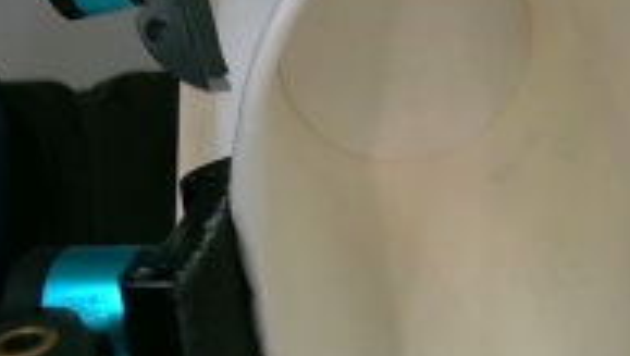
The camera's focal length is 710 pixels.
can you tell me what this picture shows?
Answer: it's a close-up looking into an empty off-white cup, with black and shiny blue gripper parts at the left and something dark behind them.
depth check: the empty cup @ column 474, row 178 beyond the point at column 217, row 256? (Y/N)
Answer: Y
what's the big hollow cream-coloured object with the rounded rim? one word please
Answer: cup
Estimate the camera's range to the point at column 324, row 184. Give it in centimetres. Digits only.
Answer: 13.8
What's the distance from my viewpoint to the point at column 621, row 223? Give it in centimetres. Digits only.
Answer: 11.1
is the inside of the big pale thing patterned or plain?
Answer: it looks plain, with just a thin curved line where the bottom meets the side.
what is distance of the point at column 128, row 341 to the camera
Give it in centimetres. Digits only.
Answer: 8.1
